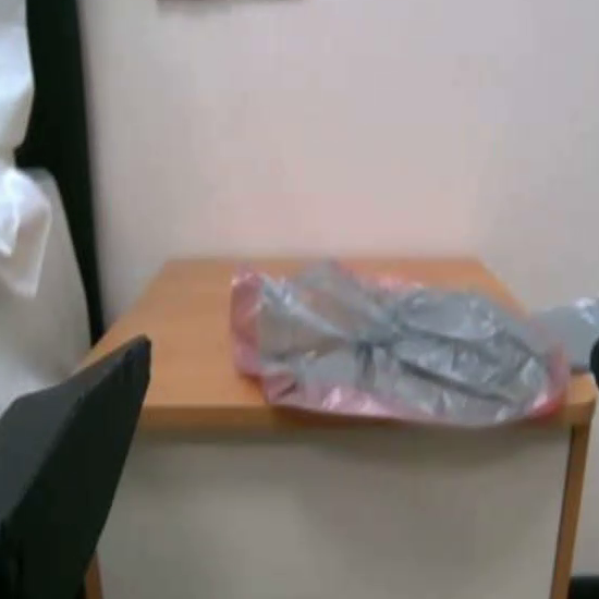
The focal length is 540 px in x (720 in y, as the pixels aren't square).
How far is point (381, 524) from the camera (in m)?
0.406
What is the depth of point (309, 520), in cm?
40.4
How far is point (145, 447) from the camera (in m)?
0.389
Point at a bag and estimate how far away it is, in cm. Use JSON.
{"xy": [399, 351], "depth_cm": 38.8}
